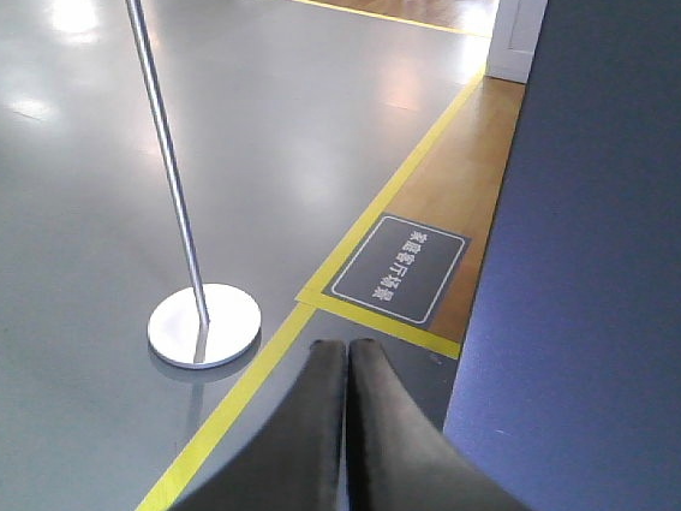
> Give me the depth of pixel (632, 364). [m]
0.54 meters
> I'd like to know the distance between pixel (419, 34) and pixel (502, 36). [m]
0.73 meters
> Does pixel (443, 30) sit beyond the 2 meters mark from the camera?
yes
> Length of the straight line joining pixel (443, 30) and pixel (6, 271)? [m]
2.76 meters
